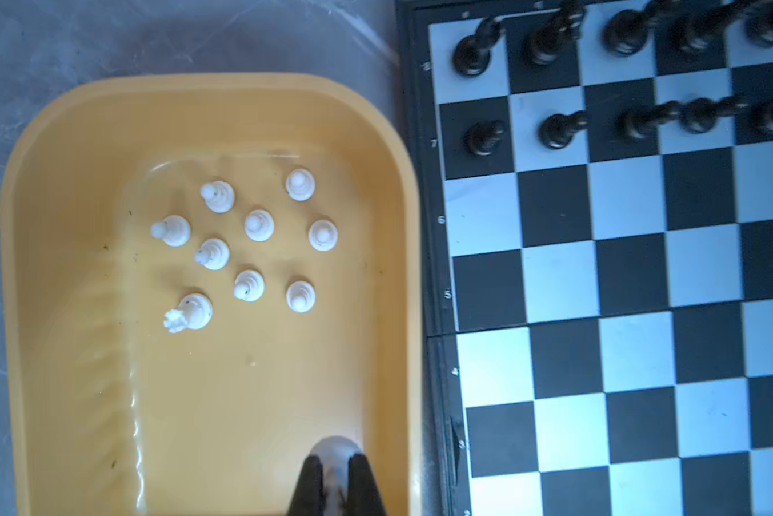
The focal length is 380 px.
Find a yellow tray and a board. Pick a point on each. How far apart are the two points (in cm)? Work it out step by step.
Yellow tray: pixel (62, 337), depth ≈ 17.4 cm
Board: pixel (691, 277), depth ≈ 19.1 cm
Offset across the image ≈ 30.2 cm
Depth offset = 19.1 − 17.4 = 1.7 cm
Distance = √(offset across the image² + depth offset²) = √(30.2² + 1.7²) = 30.2 cm
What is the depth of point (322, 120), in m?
0.17
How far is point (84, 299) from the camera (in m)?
0.19
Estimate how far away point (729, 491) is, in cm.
19.6
